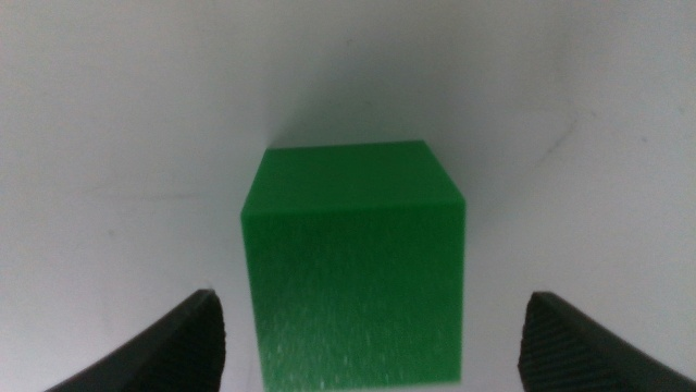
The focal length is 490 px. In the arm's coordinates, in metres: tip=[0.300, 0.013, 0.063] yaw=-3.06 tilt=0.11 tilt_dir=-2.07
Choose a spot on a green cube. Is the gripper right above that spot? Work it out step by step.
Green cube: pixel (353, 261)
Going straight down, the gripper lands at: (371, 331)
Gap right in the image: about -0.005 m
Gap up in the image: about 0.022 m
Image right, in the arm's axes = (cos(yaw), sin(yaw)) = (cos(-3.06), sin(-3.06)) = (-0.997, -0.082)
Image up, in the arm's axes = (-sin(yaw), cos(yaw)) = (0.082, -0.997)
Move = gap right * image right + gap up * image up = -0.005 * (-0.997, -0.082) + 0.022 * (0.082, -0.997) = (0.007, -0.022) m
New position = tip + move = (0.300, 0.013) + (0.007, -0.022) = (0.307, -0.009) m
Length of the move = sqrt(0.007^2 + (-0.022)^2) = 0.023 m
Lined up (within 0.02 m)? 0.023 >= 0.02, so no
